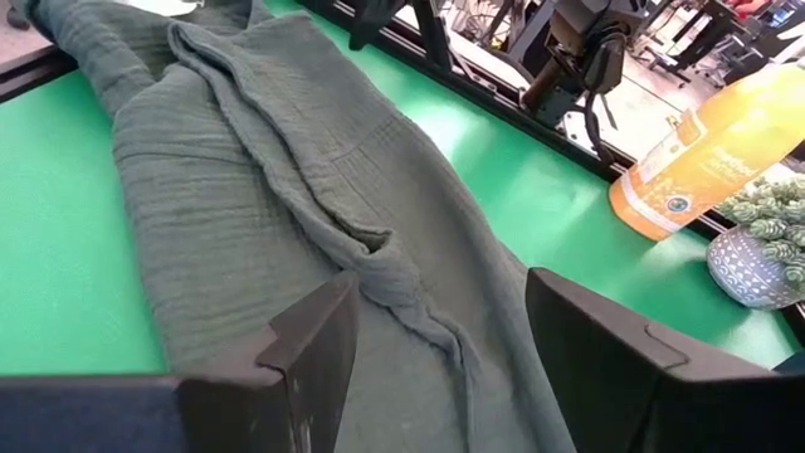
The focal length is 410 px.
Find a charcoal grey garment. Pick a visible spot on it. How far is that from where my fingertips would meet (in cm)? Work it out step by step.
Where the fingertips would meet: pixel (441, 296), depth: about 10.9 cm
Charcoal grey garment: pixel (292, 186), depth: about 23.4 cm
Forward = object depth - fingertip depth = 23.4 - 10.9 = 12.5 cm
Right of the fingertips: about -7.3 cm
Down from the fingertips: about -4.1 cm
Total distance = sqrt(forward^2 + right^2 + down^2) = sqrt(12.5^2 + (-7.3)^2 + (-4.1)^2) = 15.0 cm
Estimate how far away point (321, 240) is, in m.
0.216
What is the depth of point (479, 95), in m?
0.473
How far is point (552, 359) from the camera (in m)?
0.091
